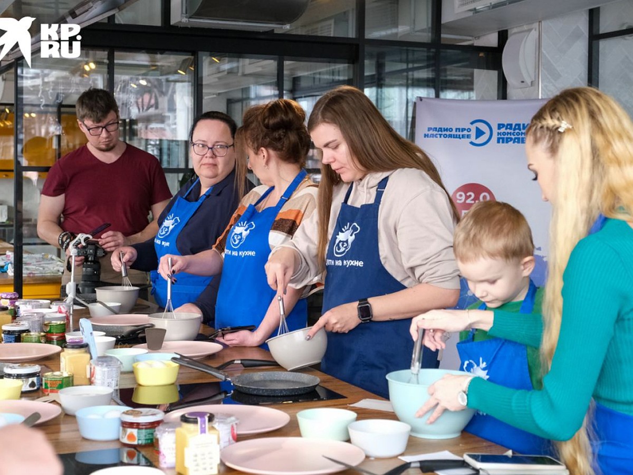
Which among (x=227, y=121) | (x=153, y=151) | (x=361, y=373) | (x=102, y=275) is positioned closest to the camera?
(x=361, y=373)

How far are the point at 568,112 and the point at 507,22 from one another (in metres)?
4.70

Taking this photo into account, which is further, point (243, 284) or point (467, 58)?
point (467, 58)

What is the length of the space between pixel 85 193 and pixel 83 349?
280 centimetres

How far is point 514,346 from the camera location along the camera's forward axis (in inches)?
76.4

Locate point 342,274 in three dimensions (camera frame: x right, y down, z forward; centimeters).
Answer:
(9, 12, 267)

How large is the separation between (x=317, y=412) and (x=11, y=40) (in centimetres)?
242

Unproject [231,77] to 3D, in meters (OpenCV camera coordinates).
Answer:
(-0.59, -1.12, 5.73)

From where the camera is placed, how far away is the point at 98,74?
5430 mm

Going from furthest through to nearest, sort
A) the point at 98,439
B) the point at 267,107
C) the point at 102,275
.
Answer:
the point at 102,275 → the point at 267,107 → the point at 98,439

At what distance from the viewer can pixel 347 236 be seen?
2.66 m

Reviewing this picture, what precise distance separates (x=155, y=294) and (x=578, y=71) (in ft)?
12.5

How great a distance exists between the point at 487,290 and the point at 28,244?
4.11 m

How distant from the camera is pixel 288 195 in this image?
315cm

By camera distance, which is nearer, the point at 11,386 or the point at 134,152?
the point at 11,386

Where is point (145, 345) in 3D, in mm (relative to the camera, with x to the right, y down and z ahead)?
(-533, 338, 2551)

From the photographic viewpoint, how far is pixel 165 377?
6.95 feet

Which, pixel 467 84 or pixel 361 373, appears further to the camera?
pixel 467 84

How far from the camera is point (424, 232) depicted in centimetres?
246

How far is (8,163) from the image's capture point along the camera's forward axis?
6055 mm

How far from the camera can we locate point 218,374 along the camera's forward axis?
212 cm

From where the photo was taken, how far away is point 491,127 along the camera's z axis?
18.6 feet

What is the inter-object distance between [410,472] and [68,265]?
3156mm
